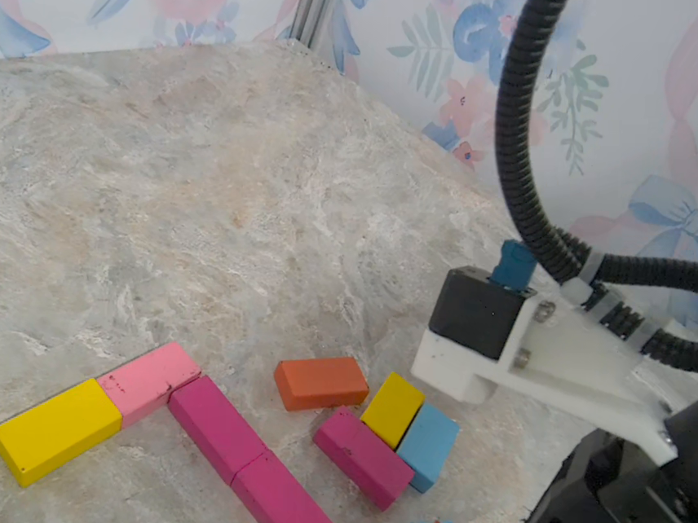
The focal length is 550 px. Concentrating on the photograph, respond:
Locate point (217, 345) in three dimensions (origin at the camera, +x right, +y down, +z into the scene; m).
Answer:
(-0.091, 0.054, 0.357)

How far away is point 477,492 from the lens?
1.177ft

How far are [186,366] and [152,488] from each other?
7.2cm

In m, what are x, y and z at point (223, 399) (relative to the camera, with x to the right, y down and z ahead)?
(-0.075, 0.077, 0.309)

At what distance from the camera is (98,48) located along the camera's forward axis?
60.5cm

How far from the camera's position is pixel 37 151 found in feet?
1.376

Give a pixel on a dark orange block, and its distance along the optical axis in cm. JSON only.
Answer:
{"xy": [322, 380], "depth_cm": 35.4}

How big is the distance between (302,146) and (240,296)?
0.793 ft

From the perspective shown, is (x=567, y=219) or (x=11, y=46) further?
(x=567, y=219)

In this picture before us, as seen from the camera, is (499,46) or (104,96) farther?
(499,46)

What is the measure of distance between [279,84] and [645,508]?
597mm

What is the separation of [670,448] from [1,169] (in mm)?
435

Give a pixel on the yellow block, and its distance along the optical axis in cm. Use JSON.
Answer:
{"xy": [56, 429], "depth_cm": 25.1}

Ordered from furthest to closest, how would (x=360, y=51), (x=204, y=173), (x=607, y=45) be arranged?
(x=360, y=51) → (x=607, y=45) → (x=204, y=173)

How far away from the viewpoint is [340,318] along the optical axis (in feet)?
1.404

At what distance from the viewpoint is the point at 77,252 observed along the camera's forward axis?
0.362 m

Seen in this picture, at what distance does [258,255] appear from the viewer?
44.2 centimetres

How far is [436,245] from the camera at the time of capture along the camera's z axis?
1.834 feet

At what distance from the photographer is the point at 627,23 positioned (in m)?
0.649

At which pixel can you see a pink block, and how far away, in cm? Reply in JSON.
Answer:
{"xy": [148, 380], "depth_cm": 29.7}
